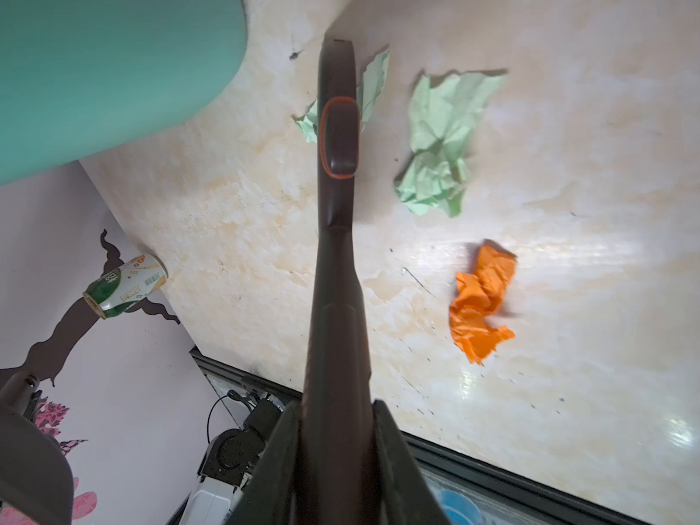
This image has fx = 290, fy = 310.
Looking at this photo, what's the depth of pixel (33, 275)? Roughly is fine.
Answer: About 51cm
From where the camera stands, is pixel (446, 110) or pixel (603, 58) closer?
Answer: Pixel (603, 58)
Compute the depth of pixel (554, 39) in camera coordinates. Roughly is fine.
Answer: About 14cm
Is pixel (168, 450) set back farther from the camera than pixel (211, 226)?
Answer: Yes
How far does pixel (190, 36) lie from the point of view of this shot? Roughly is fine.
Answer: About 17cm
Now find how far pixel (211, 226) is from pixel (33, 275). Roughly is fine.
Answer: About 41cm
